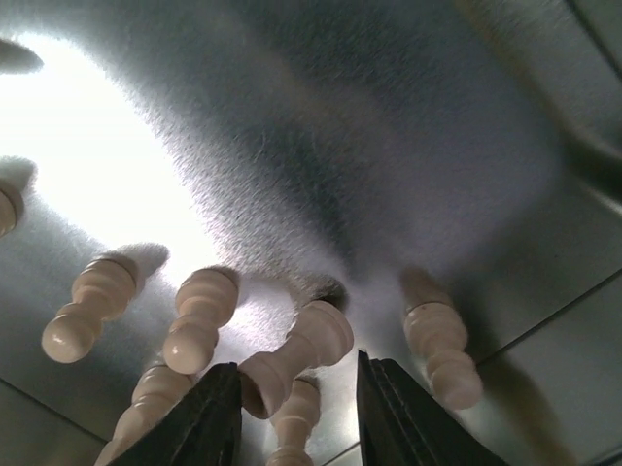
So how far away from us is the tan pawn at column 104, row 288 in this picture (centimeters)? 10.6
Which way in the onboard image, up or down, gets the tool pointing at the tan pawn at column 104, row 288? up
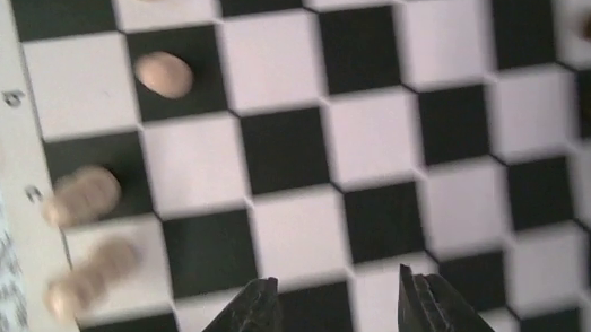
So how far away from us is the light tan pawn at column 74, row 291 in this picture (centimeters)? 14.9
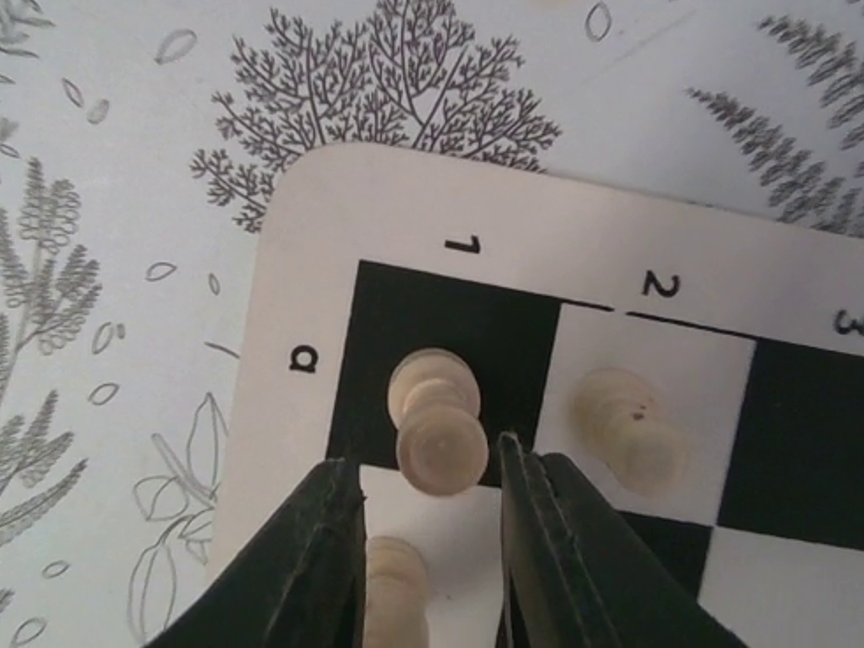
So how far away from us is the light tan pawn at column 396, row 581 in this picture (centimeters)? 13.3
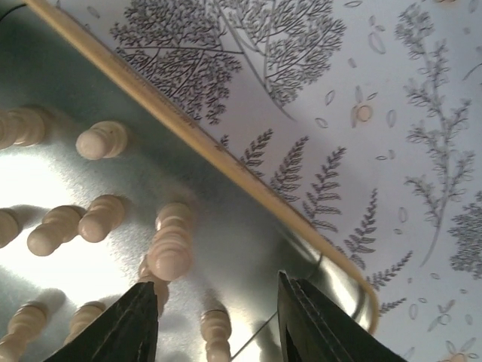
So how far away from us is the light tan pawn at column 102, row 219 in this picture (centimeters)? 12.7
